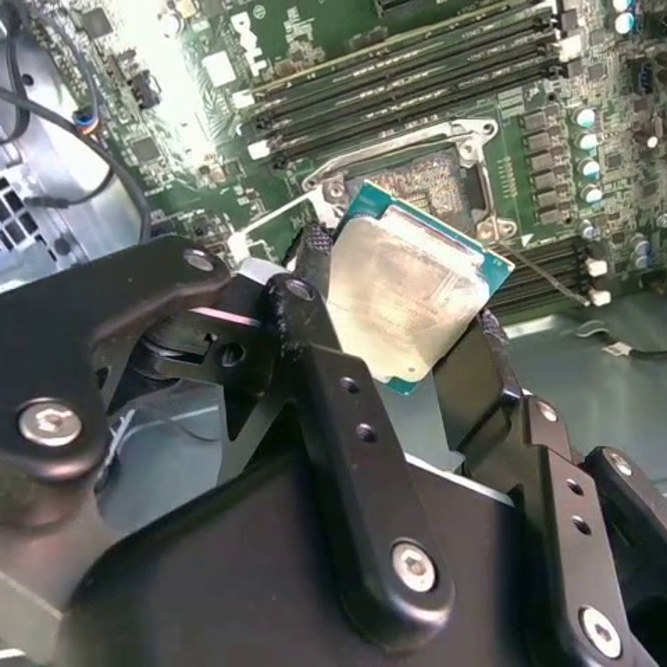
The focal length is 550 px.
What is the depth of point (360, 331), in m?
0.150
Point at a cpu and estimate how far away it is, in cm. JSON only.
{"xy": [409, 298], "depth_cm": 14.3}
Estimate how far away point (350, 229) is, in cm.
13.4
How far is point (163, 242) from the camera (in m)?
0.103
